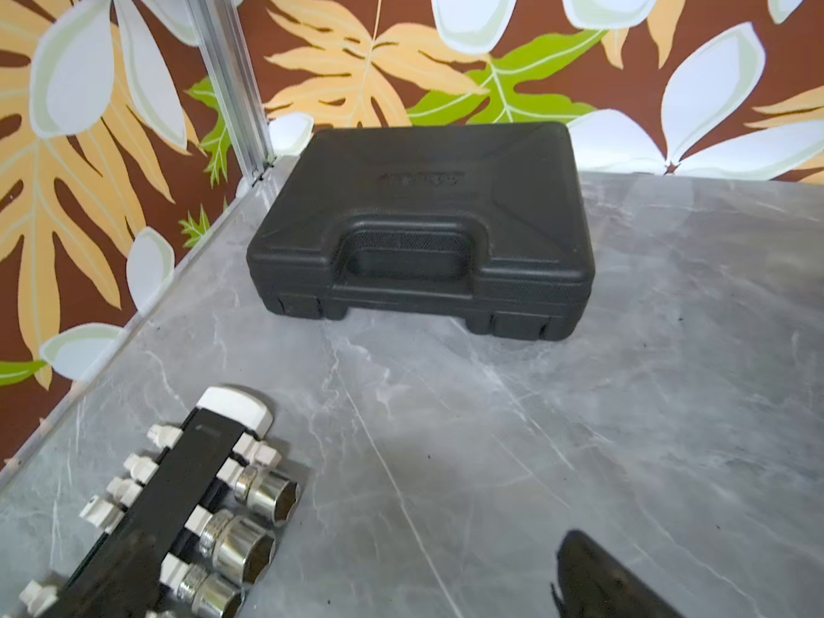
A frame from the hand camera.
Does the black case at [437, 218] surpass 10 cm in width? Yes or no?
yes
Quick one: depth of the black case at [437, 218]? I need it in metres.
0.283 m
